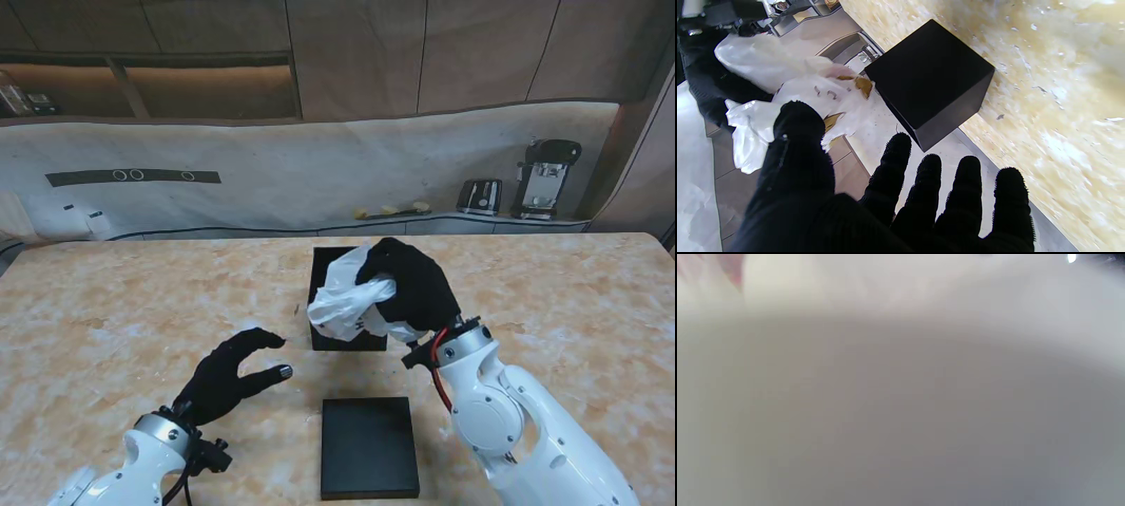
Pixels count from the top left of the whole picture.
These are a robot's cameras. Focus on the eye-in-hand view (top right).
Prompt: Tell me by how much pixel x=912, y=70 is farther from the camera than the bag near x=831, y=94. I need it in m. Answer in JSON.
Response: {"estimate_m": 0.097}

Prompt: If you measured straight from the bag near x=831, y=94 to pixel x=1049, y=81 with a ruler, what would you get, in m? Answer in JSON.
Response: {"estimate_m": 0.238}

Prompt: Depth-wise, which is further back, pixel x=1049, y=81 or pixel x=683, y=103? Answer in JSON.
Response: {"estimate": "pixel x=683, y=103"}

